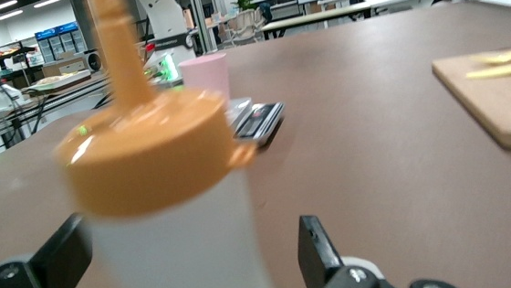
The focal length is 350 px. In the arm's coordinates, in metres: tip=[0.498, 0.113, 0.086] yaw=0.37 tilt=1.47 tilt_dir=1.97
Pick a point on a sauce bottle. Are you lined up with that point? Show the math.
Sauce bottle: pixel (173, 237)
Spot straight below the gripper: (197, 221)
Gap right in the image: about -0.002 m
Gap up in the image: about -0.033 m
Image right, in the arm's axes = (cos(yaw), sin(yaw)) = (cos(0.37), sin(0.37)) = (0.932, 0.362)
Image up, in the arm's axes = (-sin(yaw), cos(yaw)) = (-0.362, 0.932)
Move = gap right * image right + gap up * image up = -0.002 * (0.932, 0.362) + (-0.033) * (-0.362, 0.932) = (0.010, -0.031) m
Goal = tip + move = (0.498, 0.113) + (0.010, -0.031) = (0.508, 0.082) m
Distance to move = sqrt(0.010^2 + (-0.031)^2) = 0.033 m
Lined up (within 0.02 m)? 0.033 >= 0.02, so no
